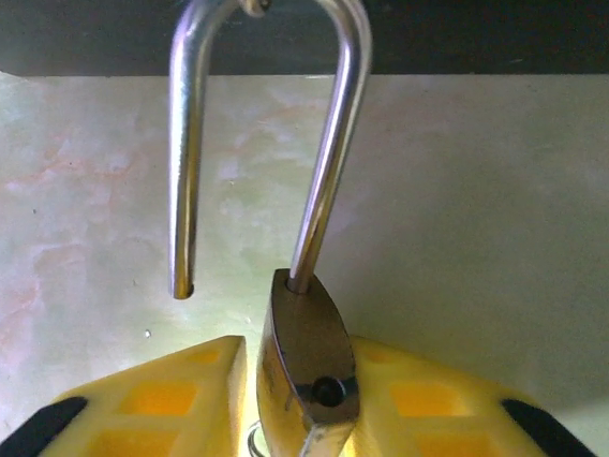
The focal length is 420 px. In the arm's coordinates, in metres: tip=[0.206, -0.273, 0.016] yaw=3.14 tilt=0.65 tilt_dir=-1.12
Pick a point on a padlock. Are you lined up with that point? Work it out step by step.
Padlock: at (306, 363)
Spot straight below the gripper: (291, 330)
Error right in the image ≈ 0.010 m
Error up in the image ≈ 0.001 m
Image right, in the arm's axes = (cos(yaw), sin(yaw)) = (cos(3.14), sin(3.14)) = (-1.000, 0.002)
Image up, in the arm's axes = (-sin(yaw), cos(yaw)) = (-0.002, -1.000)
Move = error right × image right + error up × image up = 0.010 × (-1.000, 0.002) + 0.001 × (-0.002, -1.000) = (-0.010, -0.001) m
Goal = tip + move = (0.206, -0.273) + (-0.010, -0.001) = (0.196, -0.274) m
Length of the move = √((-0.010)² + (-0.001)²) = 0.010 m
Lined up (within 0.02 m)? 0.010 < 0.02, so yes
